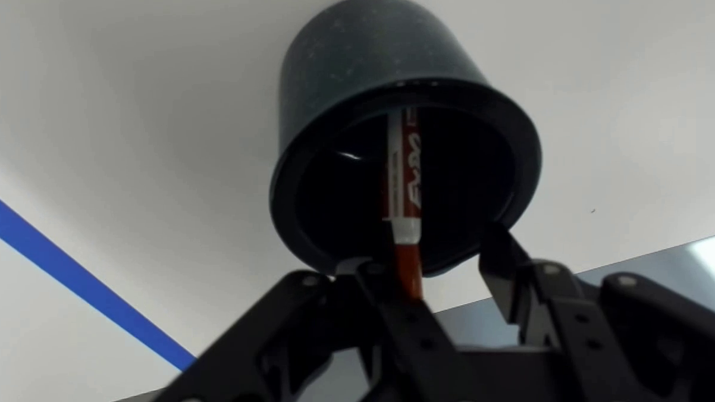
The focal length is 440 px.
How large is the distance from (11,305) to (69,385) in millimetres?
126

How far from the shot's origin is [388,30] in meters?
0.162

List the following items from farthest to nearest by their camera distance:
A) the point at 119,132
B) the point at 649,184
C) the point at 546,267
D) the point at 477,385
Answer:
the point at 649,184
the point at 119,132
the point at 546,267
the point at 477,385

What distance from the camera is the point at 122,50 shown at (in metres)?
0.197

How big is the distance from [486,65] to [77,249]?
27.2 centimetres

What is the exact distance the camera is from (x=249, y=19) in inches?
7.67

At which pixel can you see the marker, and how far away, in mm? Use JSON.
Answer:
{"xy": [404, 184], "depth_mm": 177}

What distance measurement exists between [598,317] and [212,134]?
0.199 metres

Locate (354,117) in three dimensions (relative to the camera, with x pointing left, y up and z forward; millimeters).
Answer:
(1, 25, 132)

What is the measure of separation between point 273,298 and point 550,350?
66 millimetres

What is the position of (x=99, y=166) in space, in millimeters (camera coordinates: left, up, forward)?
(141, 19, 238)

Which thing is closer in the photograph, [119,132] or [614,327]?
[614,327]

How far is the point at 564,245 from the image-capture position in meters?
0.349

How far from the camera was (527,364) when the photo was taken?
92 millimetres

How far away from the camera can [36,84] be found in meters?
0.202

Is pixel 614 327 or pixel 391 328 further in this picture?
pixel 614 327

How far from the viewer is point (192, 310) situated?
34.1 centimetres

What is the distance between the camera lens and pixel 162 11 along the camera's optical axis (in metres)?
0.188
